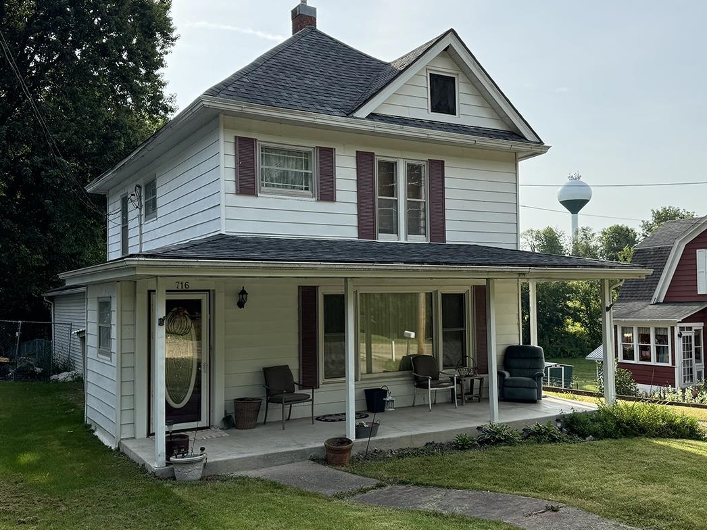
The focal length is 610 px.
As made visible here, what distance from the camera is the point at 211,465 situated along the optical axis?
793cm

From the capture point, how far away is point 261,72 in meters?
11.3

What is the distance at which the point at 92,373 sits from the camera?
11.6m

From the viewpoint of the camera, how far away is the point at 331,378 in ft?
36.1

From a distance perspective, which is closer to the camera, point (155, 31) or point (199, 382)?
point (199, 382)

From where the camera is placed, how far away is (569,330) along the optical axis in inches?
1457

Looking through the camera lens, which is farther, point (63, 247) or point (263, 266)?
point (63, 247)

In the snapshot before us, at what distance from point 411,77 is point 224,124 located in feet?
13.6

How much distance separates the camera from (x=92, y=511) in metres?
6.59

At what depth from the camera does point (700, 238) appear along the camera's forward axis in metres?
21.8

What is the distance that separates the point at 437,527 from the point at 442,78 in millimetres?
9416

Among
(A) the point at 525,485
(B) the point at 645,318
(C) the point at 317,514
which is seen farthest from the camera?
(B) the point at 645,318

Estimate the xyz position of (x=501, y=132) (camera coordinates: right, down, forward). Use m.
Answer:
(3.22, -2.87, 13.07)

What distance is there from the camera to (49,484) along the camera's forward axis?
306 inches

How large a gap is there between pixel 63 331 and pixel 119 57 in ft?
33.2

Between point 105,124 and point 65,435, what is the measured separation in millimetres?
14074

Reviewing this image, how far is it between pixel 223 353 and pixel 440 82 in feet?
23.2

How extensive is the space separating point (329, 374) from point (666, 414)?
20.3ft

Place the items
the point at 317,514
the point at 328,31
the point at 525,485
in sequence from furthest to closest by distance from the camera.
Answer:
the point at 328,31, the point at 525,485, the point at 317,514

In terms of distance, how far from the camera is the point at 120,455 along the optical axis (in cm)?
900

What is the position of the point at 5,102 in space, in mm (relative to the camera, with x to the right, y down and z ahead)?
(-12275, -5739, 22053)

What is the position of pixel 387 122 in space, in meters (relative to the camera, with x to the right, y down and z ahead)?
(0.66, -2.72, 11.61)

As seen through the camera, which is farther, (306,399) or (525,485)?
(306,399)
